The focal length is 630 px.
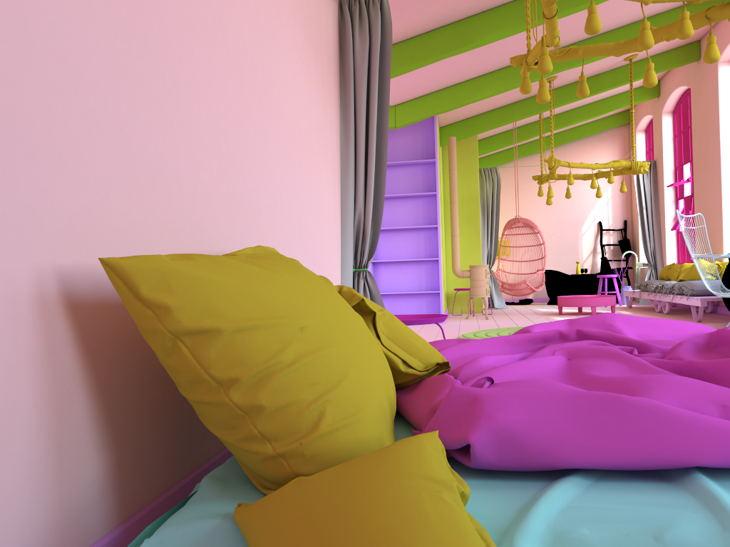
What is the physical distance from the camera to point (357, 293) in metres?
2.05

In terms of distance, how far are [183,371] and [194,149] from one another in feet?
3.11

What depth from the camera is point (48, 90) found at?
4.38 ft

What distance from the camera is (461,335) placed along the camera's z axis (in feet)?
22.3

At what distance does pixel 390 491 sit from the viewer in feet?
3.56

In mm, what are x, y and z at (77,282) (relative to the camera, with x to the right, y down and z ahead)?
(-644, 4, 1415)

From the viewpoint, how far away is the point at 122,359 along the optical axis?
62.5 inches

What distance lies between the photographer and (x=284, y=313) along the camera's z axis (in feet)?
4.78

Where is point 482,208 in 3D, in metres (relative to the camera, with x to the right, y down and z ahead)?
(2.30, -1.42, 12.40)

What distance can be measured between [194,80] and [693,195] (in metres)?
10.6

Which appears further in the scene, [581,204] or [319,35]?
[581,204]

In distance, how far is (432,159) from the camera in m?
9.01

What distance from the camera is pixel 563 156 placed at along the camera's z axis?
45.8ft

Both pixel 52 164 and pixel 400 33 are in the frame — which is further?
pixel 400 33

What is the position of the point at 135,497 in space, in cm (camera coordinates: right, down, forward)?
(-59, 56, 163)

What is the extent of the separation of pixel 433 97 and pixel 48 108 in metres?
7.32

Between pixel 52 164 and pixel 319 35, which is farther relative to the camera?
pixel 319 35

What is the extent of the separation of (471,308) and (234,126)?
906 cm

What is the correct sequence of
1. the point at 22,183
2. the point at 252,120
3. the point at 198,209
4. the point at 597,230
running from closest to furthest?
1. the point at 22,183
2. the point at 198,209
3. the point at 252,120
4. the point at 597,230

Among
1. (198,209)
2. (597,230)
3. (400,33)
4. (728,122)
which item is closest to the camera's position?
(198,209)

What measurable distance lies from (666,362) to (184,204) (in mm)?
1586

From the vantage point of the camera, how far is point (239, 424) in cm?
137

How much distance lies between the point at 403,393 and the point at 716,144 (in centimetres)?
880
